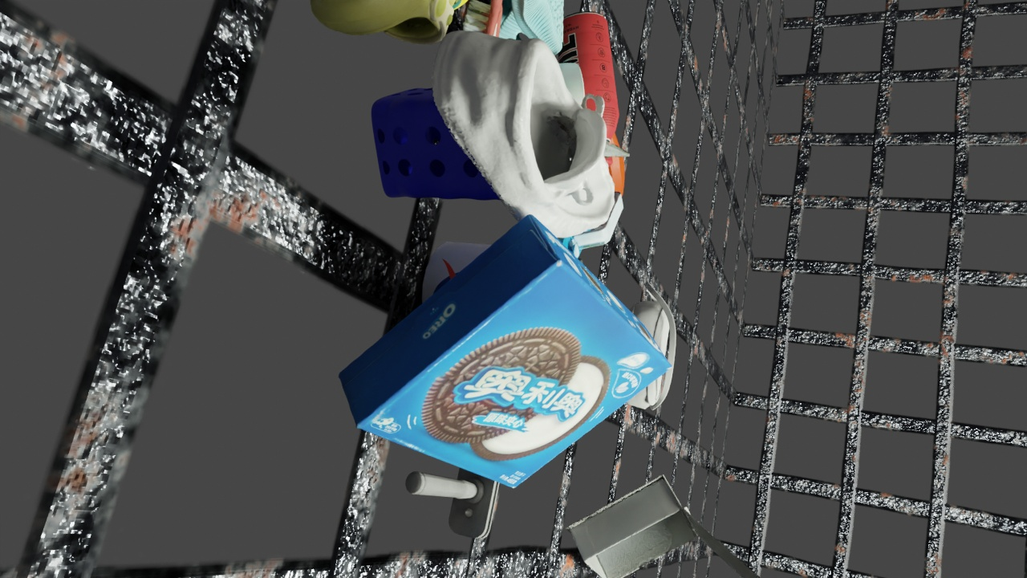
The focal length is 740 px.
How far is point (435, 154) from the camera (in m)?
0.544
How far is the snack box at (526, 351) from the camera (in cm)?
61.8
